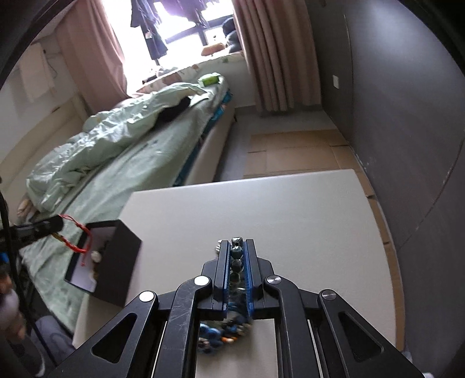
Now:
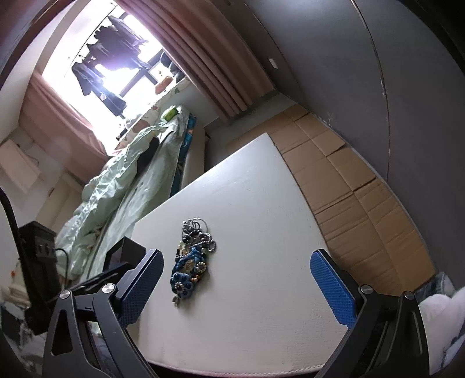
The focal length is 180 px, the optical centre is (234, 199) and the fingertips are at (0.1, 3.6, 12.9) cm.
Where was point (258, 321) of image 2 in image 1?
out of view
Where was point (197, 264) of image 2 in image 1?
[240, 325]
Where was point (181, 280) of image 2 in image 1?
[208, 336]
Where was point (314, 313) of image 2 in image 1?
out of view
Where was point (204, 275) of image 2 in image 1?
[243, 339]
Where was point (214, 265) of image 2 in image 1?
[262, 333]
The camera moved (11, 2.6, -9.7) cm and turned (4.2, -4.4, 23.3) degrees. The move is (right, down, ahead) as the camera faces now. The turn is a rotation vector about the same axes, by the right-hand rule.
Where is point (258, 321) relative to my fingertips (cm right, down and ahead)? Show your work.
Match in image 1: out of view, so can't triangulate
Depth ≈ 14.4 cm
Right of the camera ≈ 2.3 cm
Down from the camera ≈ 11.8 cm
Offset = (right, down, depth) - fingertips = (2.3, 11.8, 14.4) - (0.1, 3.6, 12.9) = (2.2, 8.2, 1.5) cm
Between the fingers? no
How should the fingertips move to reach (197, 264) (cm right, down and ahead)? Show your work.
Match in image 1: (240, 325)
Lens distortion: too large to triangulate
Depth ≈ 22.5 cm
Right of the camera ≈ -5.0 cm
Down from the camera ≈ 8.6 cm
Offset = (right, down, depth) - fingertips = (-5.0, 8.6, 22.5) - (0.1, 3.6, 12.9) = (-5.1, 5.0, 9.6) cm
Between the fingers? no
